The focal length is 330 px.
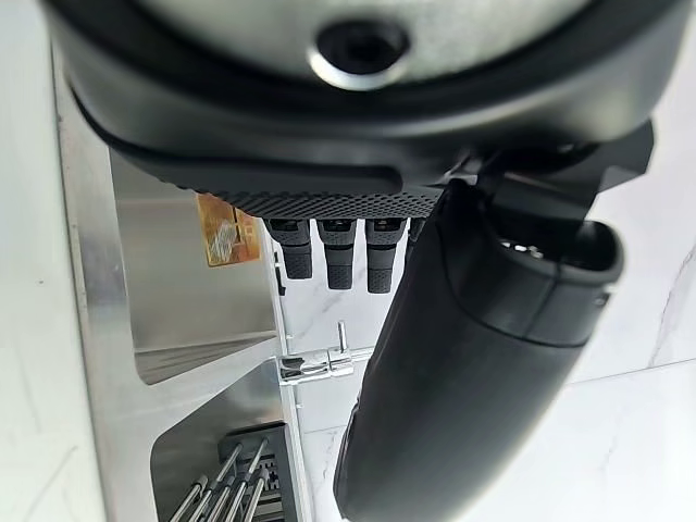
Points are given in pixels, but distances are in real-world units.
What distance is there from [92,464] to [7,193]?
88 millimetres

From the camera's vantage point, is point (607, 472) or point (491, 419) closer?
point (491, 419)

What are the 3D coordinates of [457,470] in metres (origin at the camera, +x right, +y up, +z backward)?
(0.022, -0.045, -0.075)

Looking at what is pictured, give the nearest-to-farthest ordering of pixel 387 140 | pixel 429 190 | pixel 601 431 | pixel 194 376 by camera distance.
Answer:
pixel 387 140 < pixel 429 190 < pixel 194 376 < pixel 601 431

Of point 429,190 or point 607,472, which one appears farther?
point 607,472

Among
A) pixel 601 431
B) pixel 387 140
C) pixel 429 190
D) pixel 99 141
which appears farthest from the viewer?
pixel 601 431

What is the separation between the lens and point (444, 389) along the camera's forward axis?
6.7cm

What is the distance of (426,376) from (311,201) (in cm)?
5.3

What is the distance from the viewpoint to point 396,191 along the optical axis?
6.4cm

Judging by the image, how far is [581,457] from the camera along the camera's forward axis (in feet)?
2.015

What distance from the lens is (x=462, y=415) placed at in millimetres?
68

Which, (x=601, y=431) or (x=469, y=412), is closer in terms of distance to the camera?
(x=469, y=412)

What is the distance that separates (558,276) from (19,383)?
0.131 meters

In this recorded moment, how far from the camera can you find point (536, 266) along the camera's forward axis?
5.3 cm

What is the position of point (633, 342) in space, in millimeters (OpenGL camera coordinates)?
(494, -125, -599)

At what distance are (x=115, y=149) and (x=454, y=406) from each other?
8.1 cm

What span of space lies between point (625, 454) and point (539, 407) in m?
0.780

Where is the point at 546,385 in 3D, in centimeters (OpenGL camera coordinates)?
(3.5, -2.1, -6.3)

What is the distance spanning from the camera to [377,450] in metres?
0.081

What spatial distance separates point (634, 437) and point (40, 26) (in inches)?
34.88

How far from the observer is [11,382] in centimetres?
8.4

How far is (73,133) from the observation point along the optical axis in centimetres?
11.2

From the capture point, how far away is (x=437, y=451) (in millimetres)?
74
